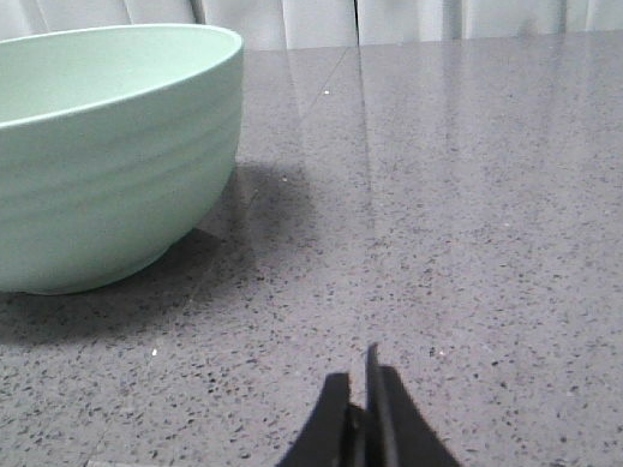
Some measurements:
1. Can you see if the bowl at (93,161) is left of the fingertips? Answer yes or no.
Yes.
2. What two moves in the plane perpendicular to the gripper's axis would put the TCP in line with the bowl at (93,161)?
9.6 cm left and 2.7 cm up.
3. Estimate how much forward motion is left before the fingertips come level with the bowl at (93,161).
Approx. 11.1 cm.
